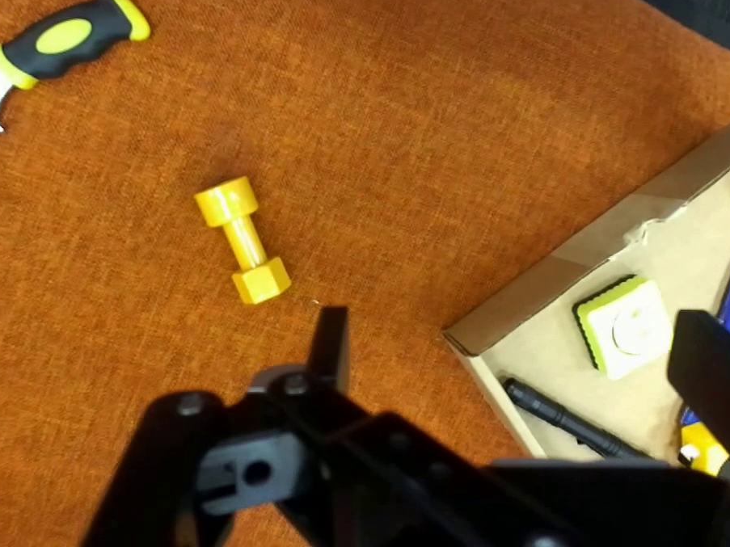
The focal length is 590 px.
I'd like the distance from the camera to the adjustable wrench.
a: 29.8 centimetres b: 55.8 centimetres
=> a
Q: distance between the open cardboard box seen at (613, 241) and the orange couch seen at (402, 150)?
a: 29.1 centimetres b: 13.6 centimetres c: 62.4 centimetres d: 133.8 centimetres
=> b
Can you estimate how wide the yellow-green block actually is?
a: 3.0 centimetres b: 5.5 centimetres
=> b
